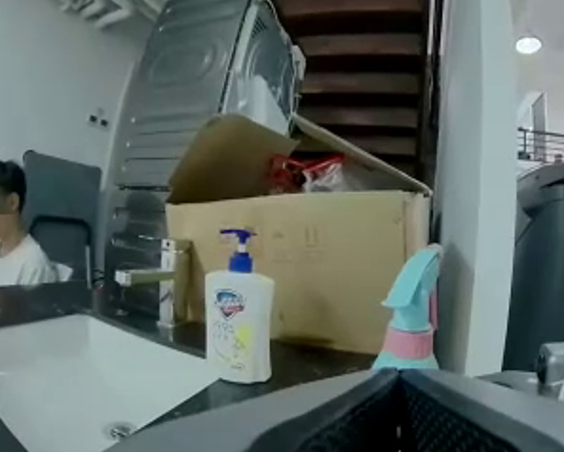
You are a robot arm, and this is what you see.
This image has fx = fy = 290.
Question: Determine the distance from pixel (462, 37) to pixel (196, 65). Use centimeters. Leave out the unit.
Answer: 100.2

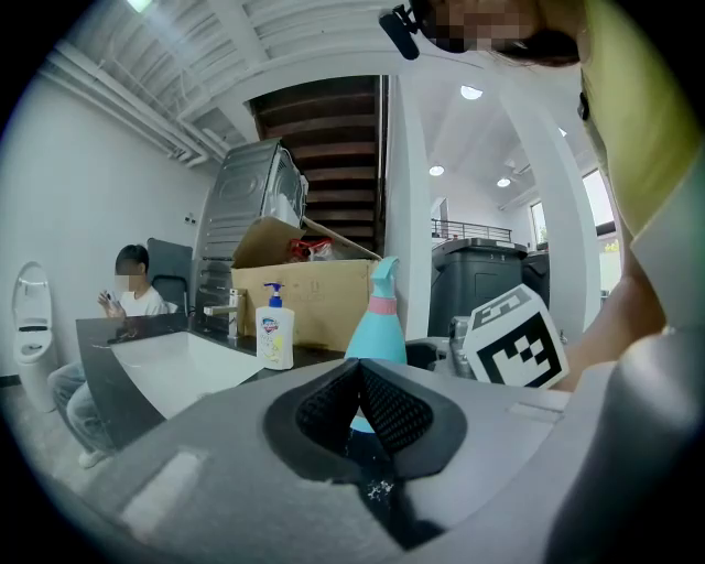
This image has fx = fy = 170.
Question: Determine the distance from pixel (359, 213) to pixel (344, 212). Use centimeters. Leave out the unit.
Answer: 20.2

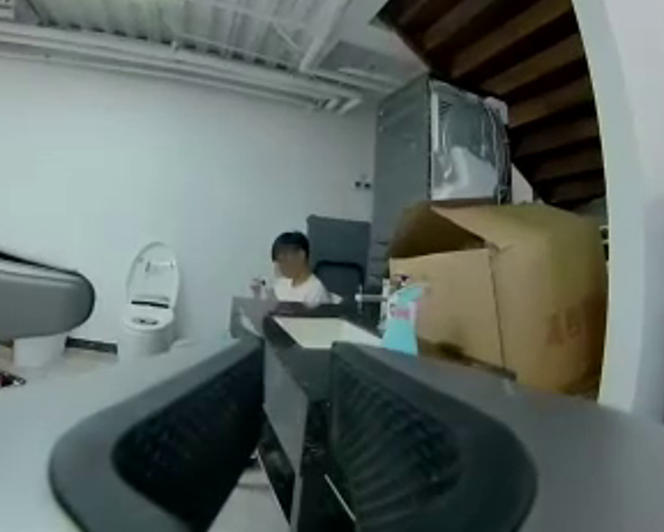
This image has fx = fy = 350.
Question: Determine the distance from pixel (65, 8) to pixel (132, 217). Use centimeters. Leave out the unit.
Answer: 197.4

